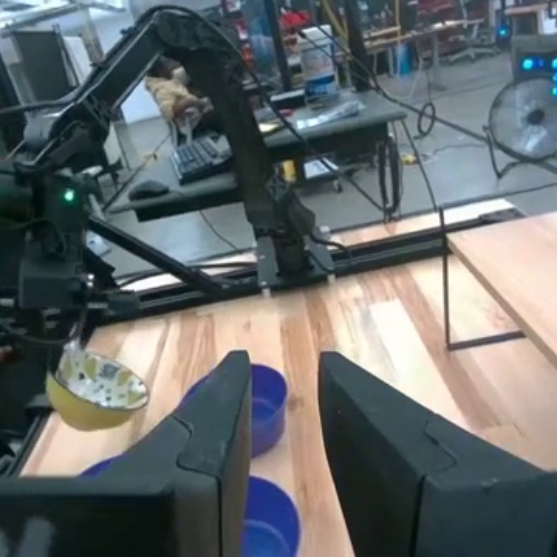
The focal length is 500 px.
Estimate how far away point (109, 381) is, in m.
0.581
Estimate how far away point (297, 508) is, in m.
0.441
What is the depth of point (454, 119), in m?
3.968
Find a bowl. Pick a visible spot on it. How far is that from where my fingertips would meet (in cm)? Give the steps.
Where the fingertips would meet: pixel (283, 367), depth ≈ 10.9 cm
Bowl: pixel (98, 390), depth ≈ 56.6 cm
Ahead = object depth − fingertip depth = 56.6 − 10.9 = 45.7 cm
Right of the fingertips ≈ -16.5 cm
Down from the fingertips ≈ 10.4 cm
Total distance = √(ahead² + right² + down²) = √(45.7² + (-16.5)² + 10.4²) = 49.7 cm
